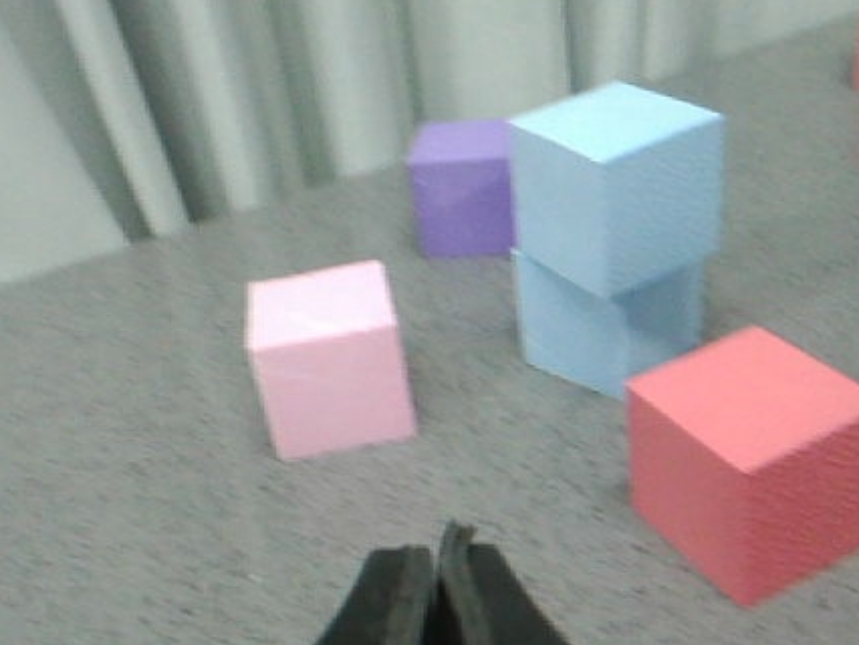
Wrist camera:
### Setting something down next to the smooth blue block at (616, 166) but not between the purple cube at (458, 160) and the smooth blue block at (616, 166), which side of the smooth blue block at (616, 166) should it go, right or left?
right

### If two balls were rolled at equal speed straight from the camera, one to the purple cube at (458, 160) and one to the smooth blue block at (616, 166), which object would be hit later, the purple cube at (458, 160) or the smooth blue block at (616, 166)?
the purple cube

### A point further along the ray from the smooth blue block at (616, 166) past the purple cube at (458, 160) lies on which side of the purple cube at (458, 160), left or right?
left

